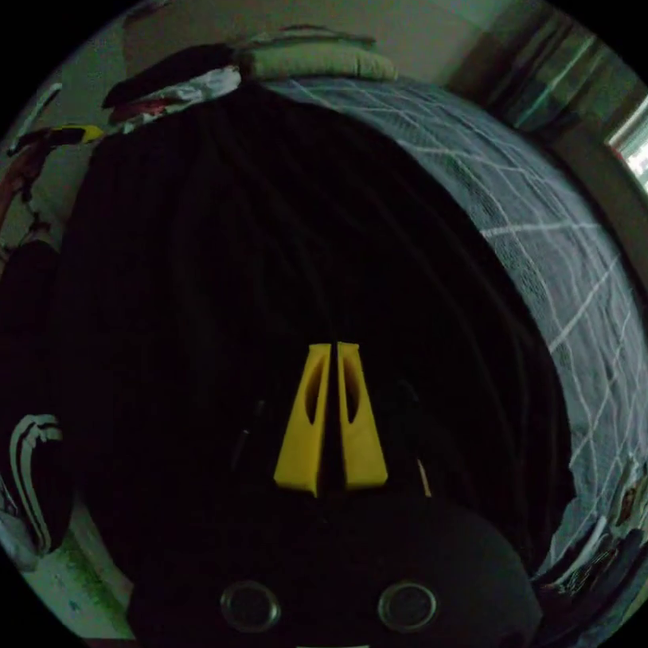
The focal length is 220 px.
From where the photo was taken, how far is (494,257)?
24.9 cm

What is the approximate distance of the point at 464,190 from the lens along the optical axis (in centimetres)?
29.7

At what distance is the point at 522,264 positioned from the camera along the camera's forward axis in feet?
0.871

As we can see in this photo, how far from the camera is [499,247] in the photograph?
266 mm

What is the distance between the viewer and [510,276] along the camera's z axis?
25.1 centimetres

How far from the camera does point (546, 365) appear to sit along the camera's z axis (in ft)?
0.657

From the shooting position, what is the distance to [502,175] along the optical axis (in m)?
0.366

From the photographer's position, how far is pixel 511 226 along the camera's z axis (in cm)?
29.2

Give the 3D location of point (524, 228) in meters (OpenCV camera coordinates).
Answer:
(0.374, -0.199, 0.301)

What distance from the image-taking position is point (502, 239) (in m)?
0.274

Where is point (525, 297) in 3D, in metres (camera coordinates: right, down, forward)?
(0.292, -0.048, 0.245)
